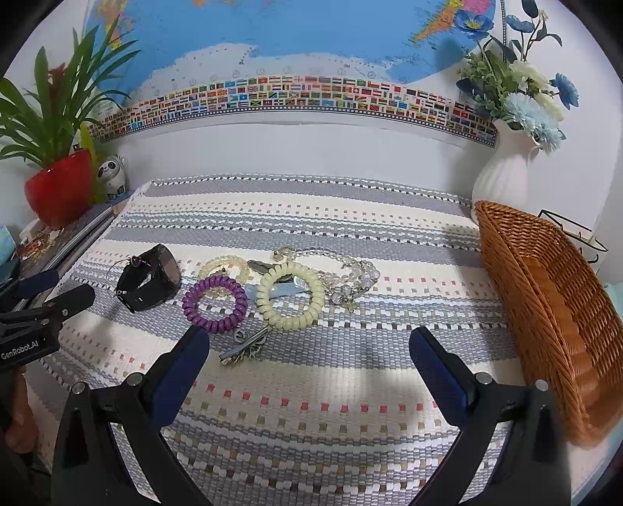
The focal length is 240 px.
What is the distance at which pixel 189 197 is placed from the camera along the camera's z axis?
1.135ft

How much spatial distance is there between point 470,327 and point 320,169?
0.322 m

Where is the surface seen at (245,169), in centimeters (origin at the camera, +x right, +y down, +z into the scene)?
(-11.5, -15.8, 38.9)

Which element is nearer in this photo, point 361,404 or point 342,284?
point 361,404

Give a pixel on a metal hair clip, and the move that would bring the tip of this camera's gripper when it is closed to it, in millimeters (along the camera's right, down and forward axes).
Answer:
(245, 346), offset (-48, 27, 31)

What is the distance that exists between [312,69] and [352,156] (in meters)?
0.159

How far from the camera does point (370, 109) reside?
307 millimetres

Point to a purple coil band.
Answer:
(215, 298)

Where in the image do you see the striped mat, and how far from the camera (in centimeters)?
(351, 218), 30.9 centimeters

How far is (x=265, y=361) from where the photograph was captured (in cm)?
15.8

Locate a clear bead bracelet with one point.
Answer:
(344, 279)

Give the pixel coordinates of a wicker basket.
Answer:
[545,304]

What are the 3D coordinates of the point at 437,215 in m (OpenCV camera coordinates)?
(0.192, -0.066, 0.323)

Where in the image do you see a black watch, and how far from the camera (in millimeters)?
[150, 282], 173 millimeters

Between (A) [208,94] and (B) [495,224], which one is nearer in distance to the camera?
(B) [495,224]

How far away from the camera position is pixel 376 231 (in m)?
0.288

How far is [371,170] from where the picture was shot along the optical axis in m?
0.371

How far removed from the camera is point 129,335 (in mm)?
159

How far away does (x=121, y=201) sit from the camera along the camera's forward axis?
38.5cm

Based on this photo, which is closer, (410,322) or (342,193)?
(410,322)

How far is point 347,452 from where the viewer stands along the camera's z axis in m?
0.107

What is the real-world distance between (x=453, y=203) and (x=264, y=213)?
30.9 centimetres

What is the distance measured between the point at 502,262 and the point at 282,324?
20.7 cm
